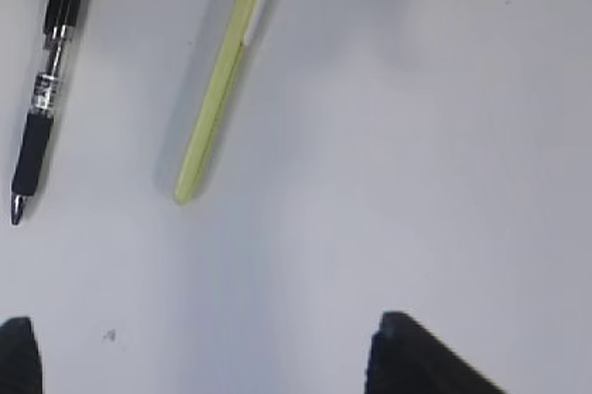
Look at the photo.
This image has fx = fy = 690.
**What is the projected distance from the fingertips to the yellow pen at (225, 62) along the approach direction? In millimeters, please.**
192

**Tell me whether the yellow pen at (225, 62) sits left of the fingers. Return a boolean.**
false

